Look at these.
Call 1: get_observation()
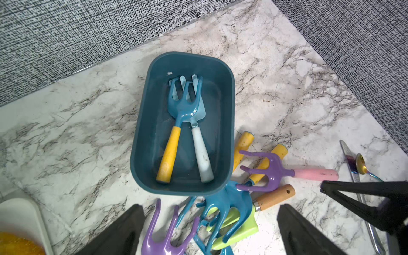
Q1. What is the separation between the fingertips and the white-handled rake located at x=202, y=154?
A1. 0.173 metres

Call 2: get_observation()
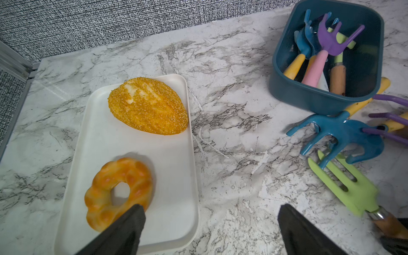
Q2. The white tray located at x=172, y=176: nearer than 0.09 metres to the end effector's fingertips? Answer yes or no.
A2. no

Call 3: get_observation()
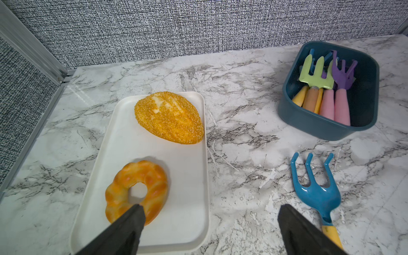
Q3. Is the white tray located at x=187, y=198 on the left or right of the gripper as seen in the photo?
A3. left

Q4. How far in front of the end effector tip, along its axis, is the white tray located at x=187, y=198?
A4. 0.108 metres

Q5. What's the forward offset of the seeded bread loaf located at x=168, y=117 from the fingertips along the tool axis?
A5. 0.189 metres

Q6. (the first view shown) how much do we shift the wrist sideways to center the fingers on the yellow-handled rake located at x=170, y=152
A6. 0.067 metres left

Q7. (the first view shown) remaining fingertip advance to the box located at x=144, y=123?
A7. 0.158 metres

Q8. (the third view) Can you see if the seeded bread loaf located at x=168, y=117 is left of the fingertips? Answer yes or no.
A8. yes

